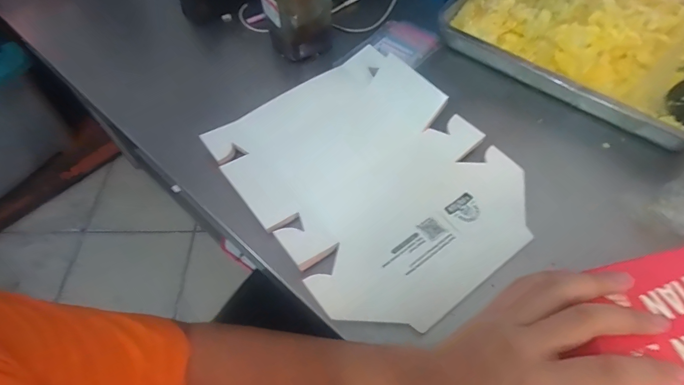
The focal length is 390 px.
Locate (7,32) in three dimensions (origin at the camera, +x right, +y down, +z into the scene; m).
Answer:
(-0.943, -0.450, 1.087)

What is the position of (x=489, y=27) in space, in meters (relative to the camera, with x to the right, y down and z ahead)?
(0.216, -0.240, 0.563)

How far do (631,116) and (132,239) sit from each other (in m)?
1.383

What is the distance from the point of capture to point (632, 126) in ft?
1.579

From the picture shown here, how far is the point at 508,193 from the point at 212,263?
2.852ft

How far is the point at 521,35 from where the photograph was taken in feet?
1.864

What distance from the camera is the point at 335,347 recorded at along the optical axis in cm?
34.9

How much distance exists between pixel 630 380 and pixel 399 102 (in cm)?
37.8

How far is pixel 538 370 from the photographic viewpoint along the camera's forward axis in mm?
250

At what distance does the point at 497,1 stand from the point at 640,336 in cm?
49.1

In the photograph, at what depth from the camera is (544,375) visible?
0.817ft

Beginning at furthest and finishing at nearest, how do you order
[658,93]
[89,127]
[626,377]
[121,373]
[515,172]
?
[89,127] > [658,93] > [515,172] > [121,373] > [626,377]

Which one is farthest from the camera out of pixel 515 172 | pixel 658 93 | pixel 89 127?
pixel 89 127

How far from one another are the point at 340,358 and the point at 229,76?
1199 millimetres

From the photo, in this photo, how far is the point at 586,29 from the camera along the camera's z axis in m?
0.510

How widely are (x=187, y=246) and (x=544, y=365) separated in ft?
4.076

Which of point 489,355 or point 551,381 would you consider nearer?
point 551,381

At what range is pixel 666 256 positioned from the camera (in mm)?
296

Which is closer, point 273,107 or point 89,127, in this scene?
point 273,107

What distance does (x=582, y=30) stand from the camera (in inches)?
20.11

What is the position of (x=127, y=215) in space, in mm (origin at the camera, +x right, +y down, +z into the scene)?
(-750, 80, 1346)

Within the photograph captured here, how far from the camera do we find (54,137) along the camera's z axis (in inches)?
53.24

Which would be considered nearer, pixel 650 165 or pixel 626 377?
pixel 626 377
